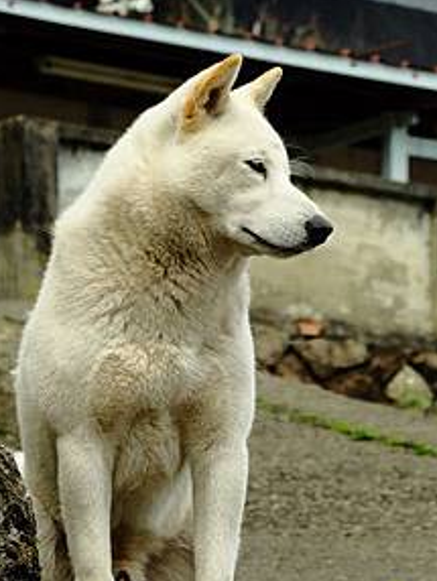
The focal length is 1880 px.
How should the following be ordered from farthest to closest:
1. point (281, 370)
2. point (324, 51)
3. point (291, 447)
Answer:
point (324, 51) → point (281, 370) → point (291, 447)

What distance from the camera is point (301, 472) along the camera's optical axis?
9.51 m

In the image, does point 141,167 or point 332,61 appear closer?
point 141,167

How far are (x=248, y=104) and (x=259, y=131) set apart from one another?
11cm

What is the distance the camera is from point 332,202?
1232 cm

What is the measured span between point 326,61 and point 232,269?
10.0 m

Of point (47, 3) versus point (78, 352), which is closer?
point (78, 352)

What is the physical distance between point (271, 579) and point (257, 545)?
2.34ft

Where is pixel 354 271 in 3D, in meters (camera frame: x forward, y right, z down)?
(12.53, 0.91, -0.13)

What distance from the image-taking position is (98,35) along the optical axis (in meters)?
13.7

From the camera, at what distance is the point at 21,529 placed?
3.99m

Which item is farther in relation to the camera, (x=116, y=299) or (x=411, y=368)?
(x=411, y=368)

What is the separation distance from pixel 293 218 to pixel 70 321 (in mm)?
578

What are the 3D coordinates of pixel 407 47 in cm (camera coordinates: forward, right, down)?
(1750, 177, -227)

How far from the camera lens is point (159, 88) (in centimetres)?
1409

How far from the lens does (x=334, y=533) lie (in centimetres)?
857

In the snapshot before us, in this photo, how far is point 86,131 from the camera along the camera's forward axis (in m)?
11.7

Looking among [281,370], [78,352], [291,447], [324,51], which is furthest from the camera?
[324,51]

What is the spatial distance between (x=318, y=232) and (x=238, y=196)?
232 millimetres

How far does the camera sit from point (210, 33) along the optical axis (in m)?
14.0

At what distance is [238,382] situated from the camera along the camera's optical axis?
4.39 meters

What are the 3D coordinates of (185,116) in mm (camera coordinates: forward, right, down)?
(4469, -78, -413)

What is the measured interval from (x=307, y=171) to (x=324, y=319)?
24.6 ft
